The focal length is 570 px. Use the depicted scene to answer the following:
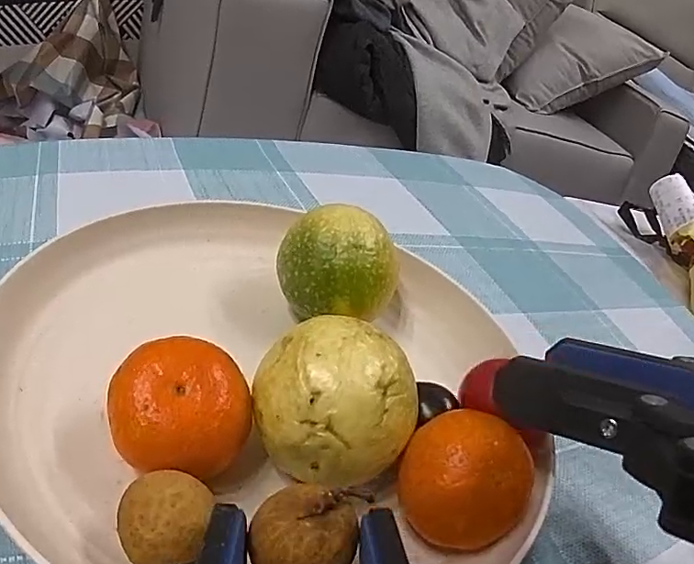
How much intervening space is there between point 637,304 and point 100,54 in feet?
4.412

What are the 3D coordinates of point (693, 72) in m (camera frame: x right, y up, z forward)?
(1.601, 1.033, 2.139)

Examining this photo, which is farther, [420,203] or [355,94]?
[355,94]

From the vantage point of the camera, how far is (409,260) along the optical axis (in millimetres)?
252

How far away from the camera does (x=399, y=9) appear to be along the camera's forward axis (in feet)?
3.551

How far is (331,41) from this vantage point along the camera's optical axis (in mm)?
889

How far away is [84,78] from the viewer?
122.7cm

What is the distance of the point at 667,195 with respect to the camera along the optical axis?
698mm

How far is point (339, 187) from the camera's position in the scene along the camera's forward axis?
0.364 meters

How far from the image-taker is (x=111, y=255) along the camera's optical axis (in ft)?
0.709

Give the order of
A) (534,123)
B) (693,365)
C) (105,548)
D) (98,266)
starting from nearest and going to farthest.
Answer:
(105,548), (693,365), (98,266), (534,123)

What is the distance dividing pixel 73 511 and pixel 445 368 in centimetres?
15.2

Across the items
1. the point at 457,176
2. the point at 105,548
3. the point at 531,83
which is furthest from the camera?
the point at 531,83

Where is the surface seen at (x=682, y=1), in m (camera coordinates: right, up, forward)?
(1.445, 1.271, 1.904)

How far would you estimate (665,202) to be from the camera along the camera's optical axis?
70.6cm

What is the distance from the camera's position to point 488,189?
1.454ft

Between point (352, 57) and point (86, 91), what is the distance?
2.390 feet

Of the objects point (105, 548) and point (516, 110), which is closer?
point (105, 548)

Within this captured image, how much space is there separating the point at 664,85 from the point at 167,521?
199.8 centimetres

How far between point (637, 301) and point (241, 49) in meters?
0.684

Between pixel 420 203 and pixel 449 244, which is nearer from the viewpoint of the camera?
pixel 449 244

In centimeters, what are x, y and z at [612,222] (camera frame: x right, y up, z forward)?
(40.0, 10.2, 78.7)

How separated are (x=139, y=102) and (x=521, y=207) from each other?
1.164 metres
